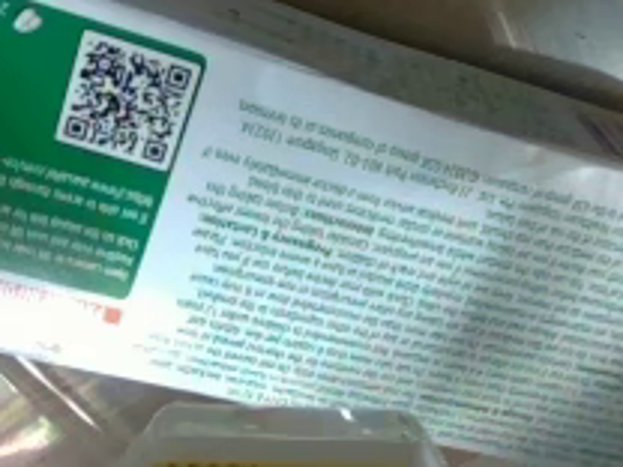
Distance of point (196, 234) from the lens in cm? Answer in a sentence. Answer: Relative to the camera, point (196, 234) sits at a depth of 12.1 cm.
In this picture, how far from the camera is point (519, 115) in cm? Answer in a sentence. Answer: In this image, the depth of point (519, 115) is roughly 12.7 cm.
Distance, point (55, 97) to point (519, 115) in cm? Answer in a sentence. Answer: From point (55, 97) to point (519, 115) it is 5.8 cm.
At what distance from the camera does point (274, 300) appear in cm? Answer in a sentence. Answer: The distance from the camera to point (274, 300) is 12.6 cm.
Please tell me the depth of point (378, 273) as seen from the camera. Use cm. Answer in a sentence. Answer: Looking through the camera, point (378, 273) is about 12.6 cm away.
